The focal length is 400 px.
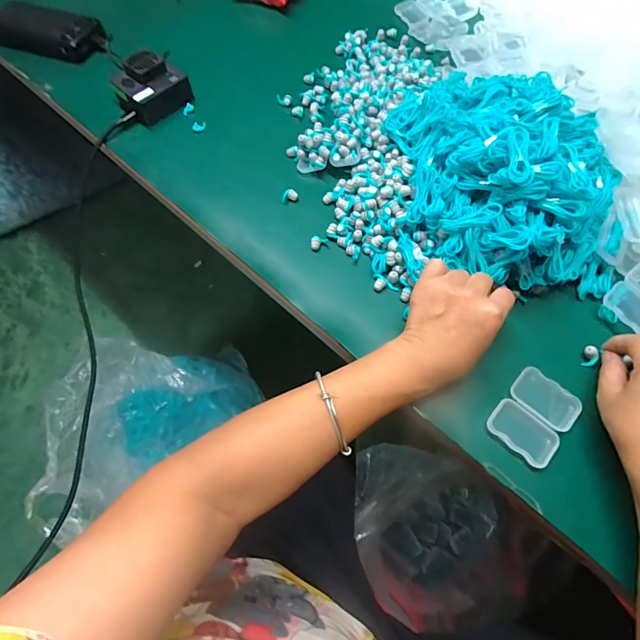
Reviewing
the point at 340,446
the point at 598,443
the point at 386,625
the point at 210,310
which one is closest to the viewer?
the point at 340,446

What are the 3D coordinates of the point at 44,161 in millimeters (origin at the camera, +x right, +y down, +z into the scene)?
(-800, -461, 1150)

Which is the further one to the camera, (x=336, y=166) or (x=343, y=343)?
(x=336, y=166)

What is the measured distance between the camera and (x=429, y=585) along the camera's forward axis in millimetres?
773

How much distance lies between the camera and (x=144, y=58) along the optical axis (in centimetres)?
49.7

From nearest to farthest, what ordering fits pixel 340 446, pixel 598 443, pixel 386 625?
pixel 340 446, pixel 598 443, pixel 386 625

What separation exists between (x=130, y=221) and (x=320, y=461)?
1181mm

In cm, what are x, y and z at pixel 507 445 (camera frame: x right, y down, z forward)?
(15.9, 10.6, 33.6)

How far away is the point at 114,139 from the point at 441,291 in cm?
44.6

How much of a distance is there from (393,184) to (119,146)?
344mm

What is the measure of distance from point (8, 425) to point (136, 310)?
44.1 centimetres

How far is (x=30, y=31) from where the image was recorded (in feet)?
1.825

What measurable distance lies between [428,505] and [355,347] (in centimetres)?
60.4

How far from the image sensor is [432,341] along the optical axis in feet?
1.065

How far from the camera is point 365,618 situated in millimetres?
432

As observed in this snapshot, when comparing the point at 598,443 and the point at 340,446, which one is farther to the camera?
the point at 598,443

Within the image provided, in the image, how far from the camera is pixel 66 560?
0.210 m

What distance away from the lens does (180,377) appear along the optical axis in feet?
2.163

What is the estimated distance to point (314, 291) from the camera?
41.0 centimetres

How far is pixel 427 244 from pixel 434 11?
0.465 metres

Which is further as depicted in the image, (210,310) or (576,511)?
(210,310)

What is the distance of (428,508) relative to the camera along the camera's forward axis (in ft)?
2.716

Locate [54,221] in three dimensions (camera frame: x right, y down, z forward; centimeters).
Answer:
(-85.0, -31.4, 126.8)
